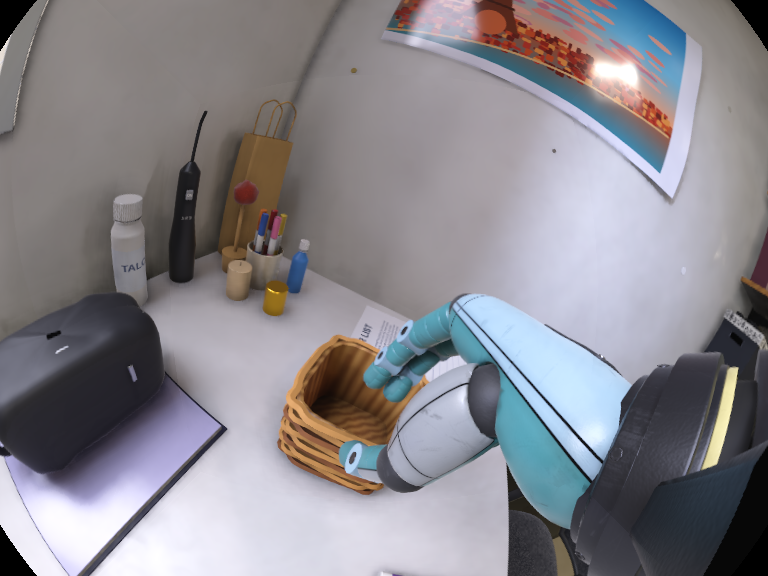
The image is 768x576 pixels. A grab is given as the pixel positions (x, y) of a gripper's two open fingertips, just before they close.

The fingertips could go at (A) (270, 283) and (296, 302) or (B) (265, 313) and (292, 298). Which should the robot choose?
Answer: B

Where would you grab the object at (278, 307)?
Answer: [[257, 298], [290, 305]]

